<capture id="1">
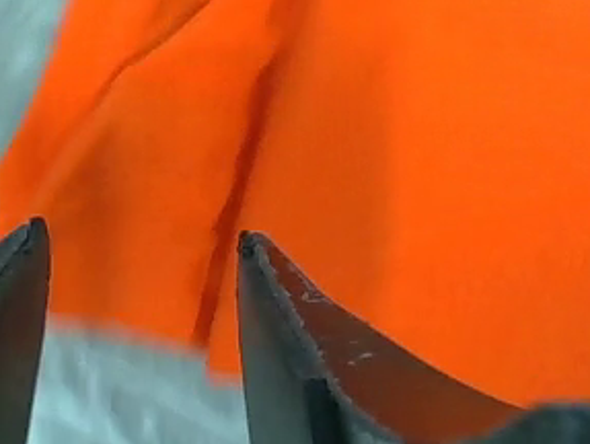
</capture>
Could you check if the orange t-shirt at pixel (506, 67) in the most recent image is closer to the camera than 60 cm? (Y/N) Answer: Y
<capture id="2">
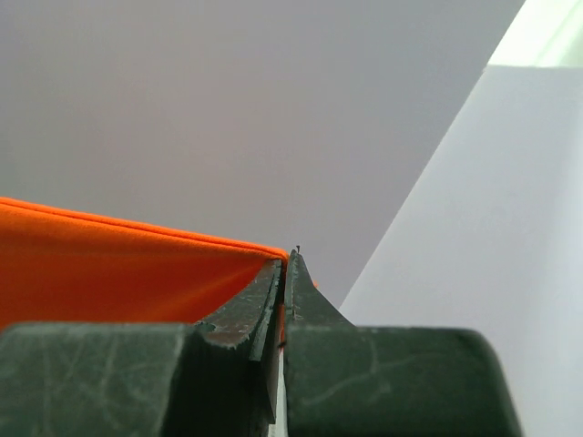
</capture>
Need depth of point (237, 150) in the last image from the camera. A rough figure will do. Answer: 74 cm
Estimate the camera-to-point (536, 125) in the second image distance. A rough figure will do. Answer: 55 cm
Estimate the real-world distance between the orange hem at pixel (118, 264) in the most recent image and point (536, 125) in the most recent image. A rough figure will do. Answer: 63 cm
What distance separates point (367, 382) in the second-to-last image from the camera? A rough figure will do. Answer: 8 cm
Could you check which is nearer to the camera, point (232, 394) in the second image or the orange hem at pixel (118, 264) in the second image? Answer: point (232, 394) in the second image
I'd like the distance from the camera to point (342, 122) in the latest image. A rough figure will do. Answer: 72 cm
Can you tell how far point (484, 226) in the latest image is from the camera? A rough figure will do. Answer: 56 cm
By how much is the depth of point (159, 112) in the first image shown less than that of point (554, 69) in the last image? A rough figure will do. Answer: 30 cm
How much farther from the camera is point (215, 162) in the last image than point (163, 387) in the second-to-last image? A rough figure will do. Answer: 46 cm
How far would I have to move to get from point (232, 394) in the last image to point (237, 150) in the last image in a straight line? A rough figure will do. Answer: 72 cm
